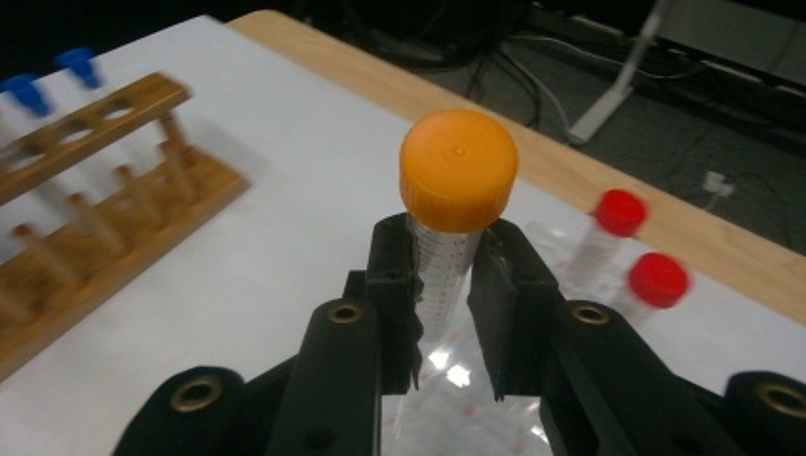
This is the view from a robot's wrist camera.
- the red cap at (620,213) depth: 17.9cm
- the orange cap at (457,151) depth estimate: 5.9cm
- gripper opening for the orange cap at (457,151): 1.6cm
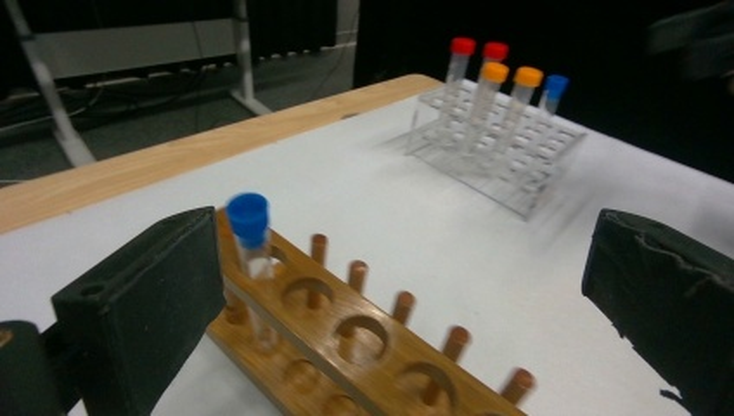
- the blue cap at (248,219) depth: 14.4cm
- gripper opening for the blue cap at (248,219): 1.4cm
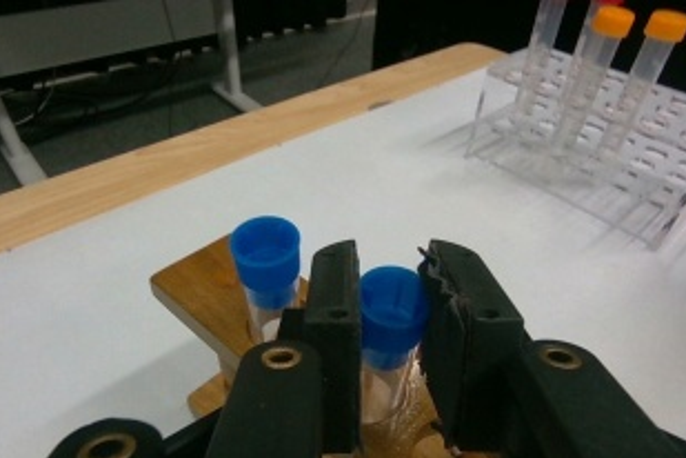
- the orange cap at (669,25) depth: 27.8cm
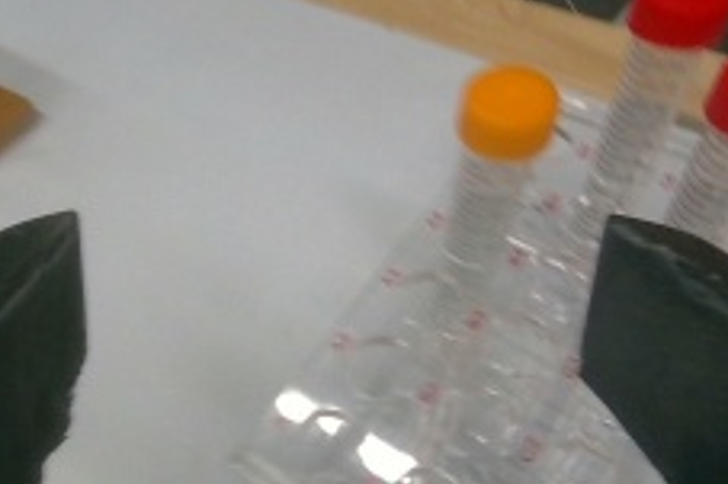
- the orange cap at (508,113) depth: 14.9cm
